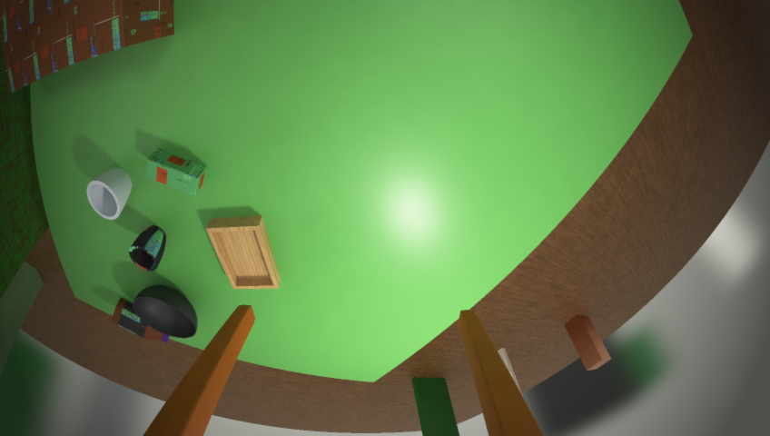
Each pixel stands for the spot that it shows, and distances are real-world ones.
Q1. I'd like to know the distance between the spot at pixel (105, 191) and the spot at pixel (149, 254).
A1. 11 centimeters

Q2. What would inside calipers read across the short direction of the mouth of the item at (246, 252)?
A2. 6 centimeters

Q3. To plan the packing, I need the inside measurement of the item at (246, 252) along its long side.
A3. 10 centimeters

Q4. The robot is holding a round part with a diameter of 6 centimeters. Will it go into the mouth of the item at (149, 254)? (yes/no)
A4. no

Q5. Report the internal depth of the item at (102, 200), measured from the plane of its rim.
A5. 4 centimeters

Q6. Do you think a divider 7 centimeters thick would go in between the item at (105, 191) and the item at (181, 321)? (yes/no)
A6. yes

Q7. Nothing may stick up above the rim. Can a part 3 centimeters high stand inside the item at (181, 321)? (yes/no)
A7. yes

